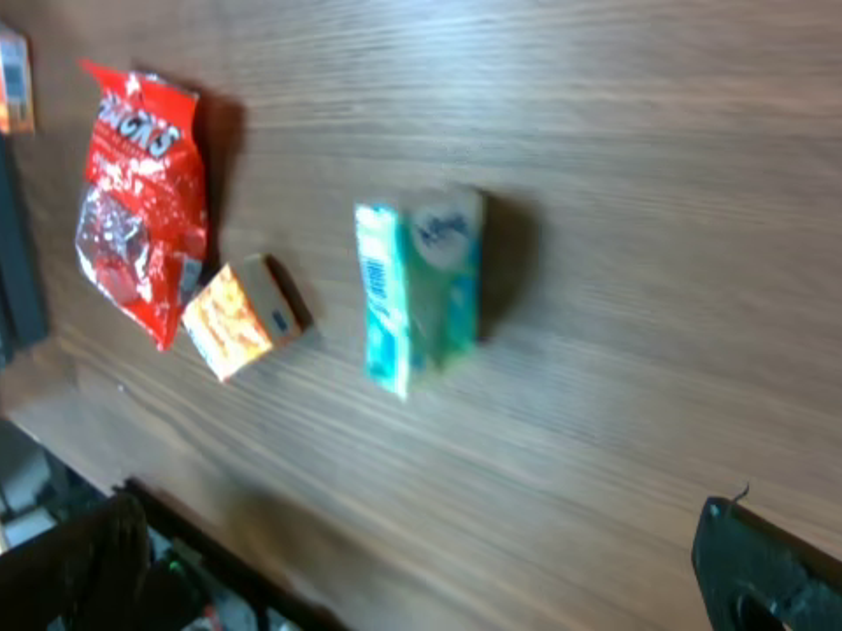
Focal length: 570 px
Q1. Taking max over x of the image's centre point and the red snack packet at [142, 212], which would be picked, the object or the centre?
A1. the centre

Q2. Answer false or true: the green-and-white tissue pack is to the right of the red snack packet at [142, 212].
A2. true

Q3. If a fog effect that thickens with distance were added to this image, which of the green-and-white tissue pack or the red snack packet at [142, 212] would look more washed out?
A3. the red snack packet

Q4. Moving the green-and-white tissue pack and the red snack packet at [142, 212] only sideways so that one eclipses the other as seen from the camera, which does the eclipsing, the red snack packet at [142, 212] or the green-and-white tissue pack?
A4. the green-and-white tissue pack

